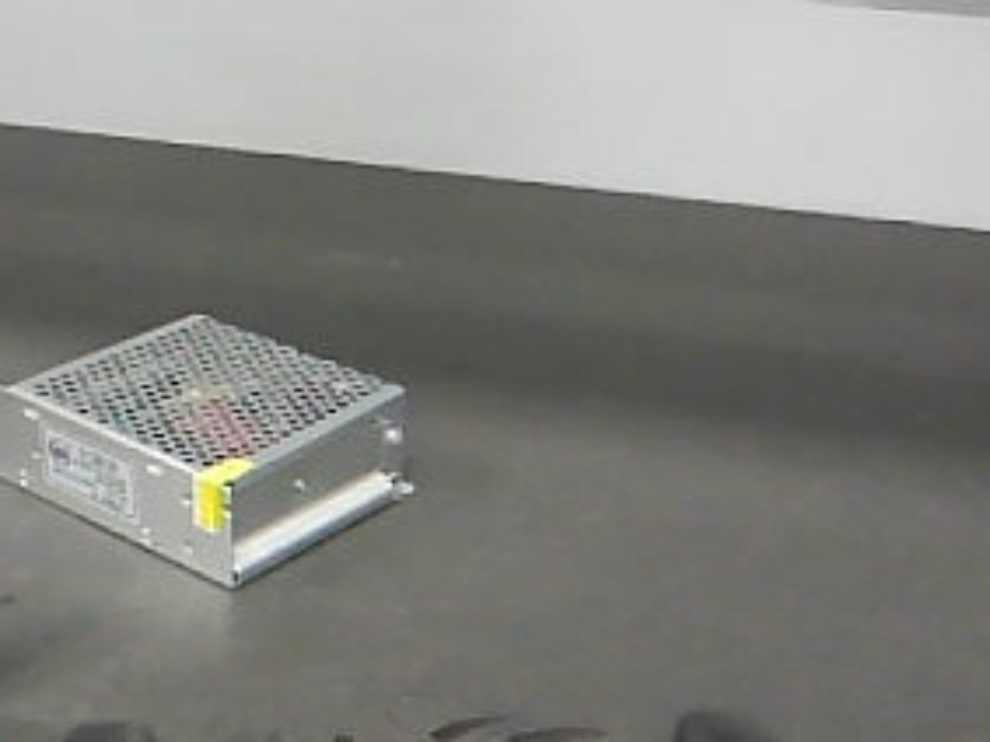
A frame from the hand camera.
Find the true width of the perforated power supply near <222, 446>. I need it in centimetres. 13.4
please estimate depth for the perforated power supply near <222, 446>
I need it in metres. 0.590
